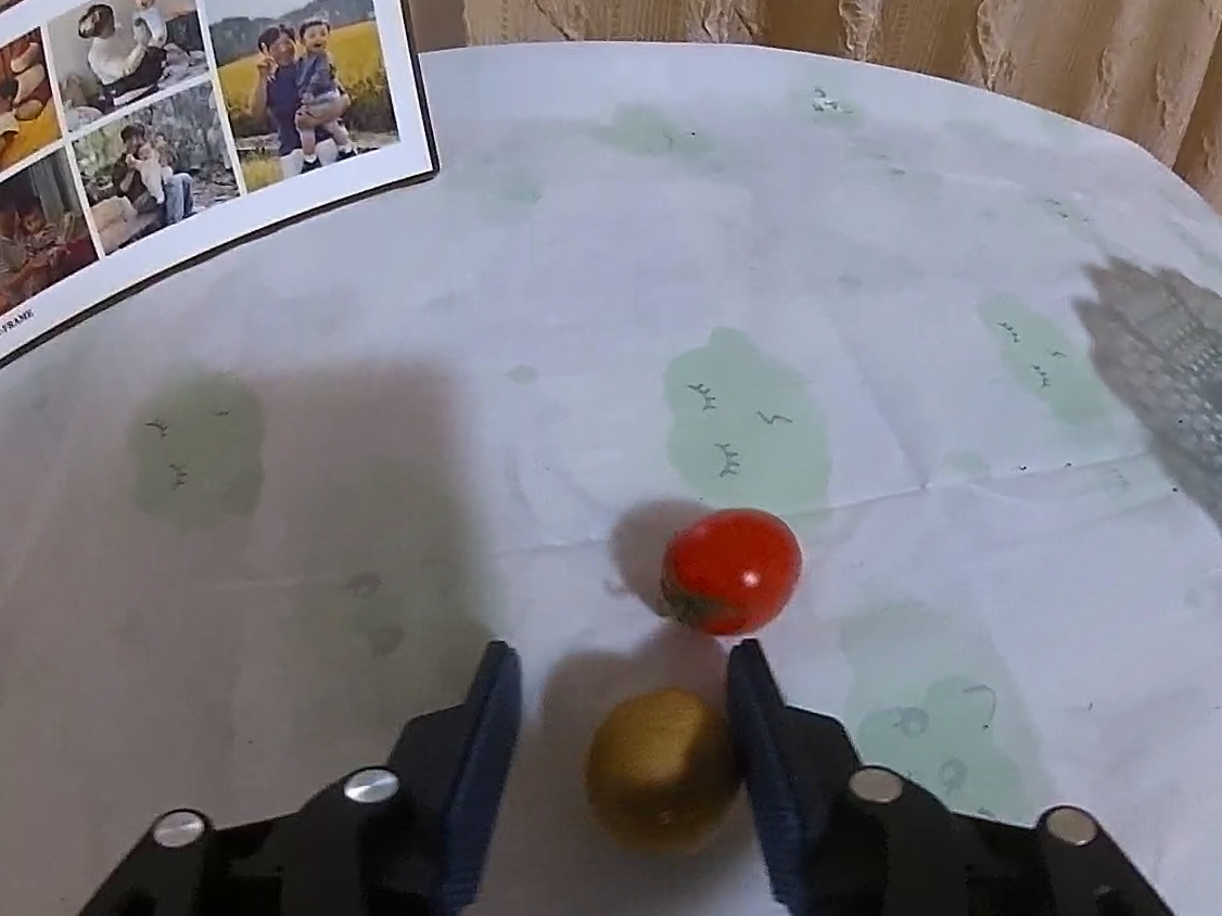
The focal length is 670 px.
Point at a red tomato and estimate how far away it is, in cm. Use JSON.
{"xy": [729, 573], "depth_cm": 12.3}
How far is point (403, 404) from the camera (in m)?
0.171
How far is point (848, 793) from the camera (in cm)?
7.5
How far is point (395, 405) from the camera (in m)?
0.171
